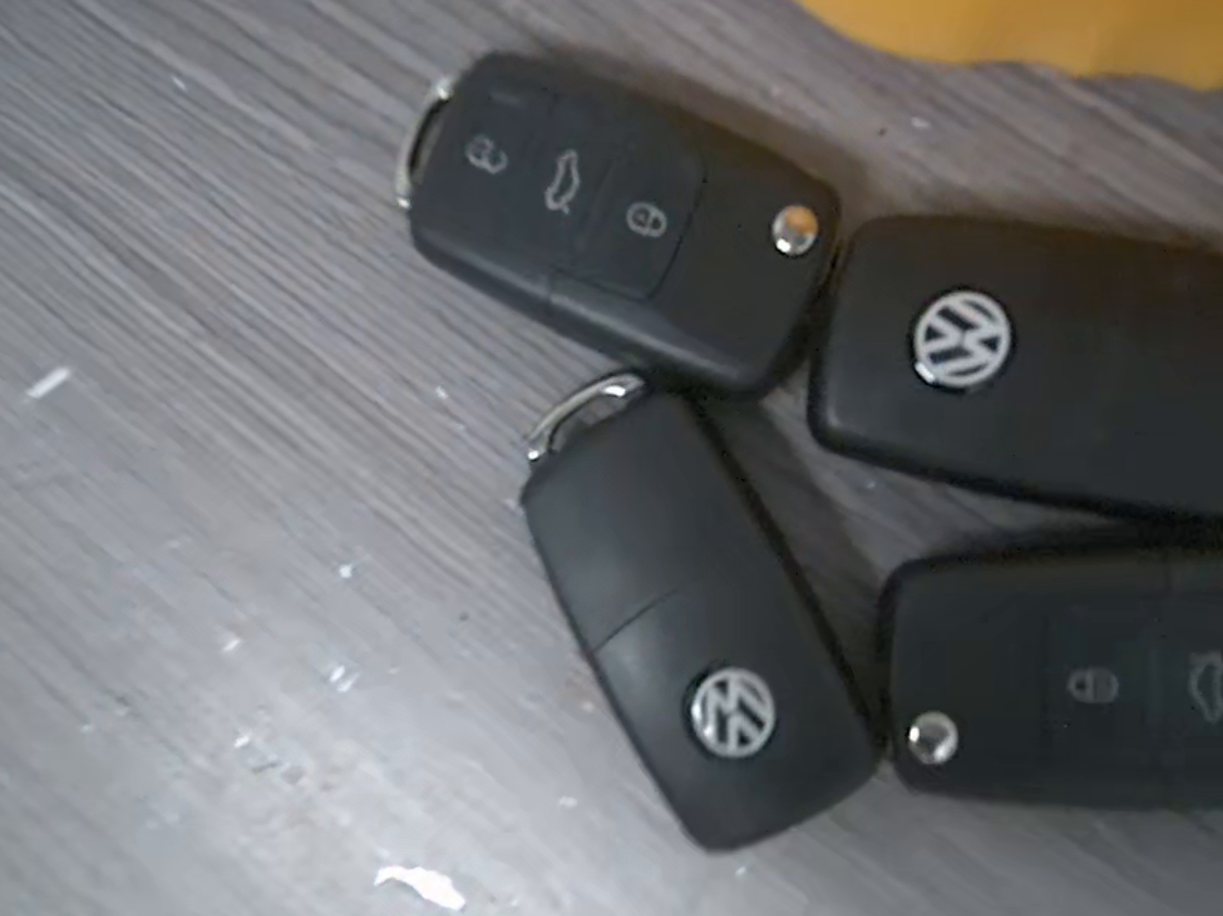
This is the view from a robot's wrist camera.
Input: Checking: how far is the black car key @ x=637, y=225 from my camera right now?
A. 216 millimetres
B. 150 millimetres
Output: B.
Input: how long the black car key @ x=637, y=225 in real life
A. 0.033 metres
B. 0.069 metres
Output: B.
